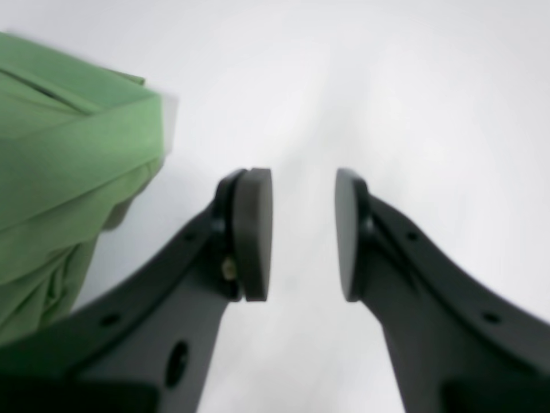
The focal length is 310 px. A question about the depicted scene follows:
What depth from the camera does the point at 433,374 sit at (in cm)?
6.1

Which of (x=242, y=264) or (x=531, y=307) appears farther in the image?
(x=531, y=307)

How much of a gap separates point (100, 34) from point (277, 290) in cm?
26.9

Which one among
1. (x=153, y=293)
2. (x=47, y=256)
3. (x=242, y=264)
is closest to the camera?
(x=153, y=293)

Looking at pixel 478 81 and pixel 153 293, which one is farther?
pixel 478 81

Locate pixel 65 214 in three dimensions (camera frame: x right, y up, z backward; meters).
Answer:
(-0.140, -0.006, -0.222)

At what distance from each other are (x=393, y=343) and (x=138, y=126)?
0.23 meters

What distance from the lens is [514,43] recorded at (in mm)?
287

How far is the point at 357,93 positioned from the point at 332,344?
0.21 metres

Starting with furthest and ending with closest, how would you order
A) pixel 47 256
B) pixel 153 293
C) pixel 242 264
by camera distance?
pixel 47 256 > pixel 242 264 > pixel 153 293

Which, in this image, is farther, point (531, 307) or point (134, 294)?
point (531, 307)

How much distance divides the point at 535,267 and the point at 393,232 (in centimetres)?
23.5

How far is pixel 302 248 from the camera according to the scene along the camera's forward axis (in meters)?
0.24

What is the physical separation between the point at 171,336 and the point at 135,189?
196mm

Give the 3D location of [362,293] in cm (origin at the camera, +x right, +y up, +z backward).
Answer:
(2.7, -2.7, -9.4)

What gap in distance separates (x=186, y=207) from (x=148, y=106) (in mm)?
80

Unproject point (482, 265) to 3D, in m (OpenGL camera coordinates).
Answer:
(0.161, -0.046, -0.230)

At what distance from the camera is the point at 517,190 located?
9.69 inches

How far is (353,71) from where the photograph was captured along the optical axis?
277mm

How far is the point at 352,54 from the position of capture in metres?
0.28

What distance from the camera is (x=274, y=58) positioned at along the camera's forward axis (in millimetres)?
281

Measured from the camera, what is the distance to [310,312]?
224mm

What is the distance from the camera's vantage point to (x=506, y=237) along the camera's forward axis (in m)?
0.24
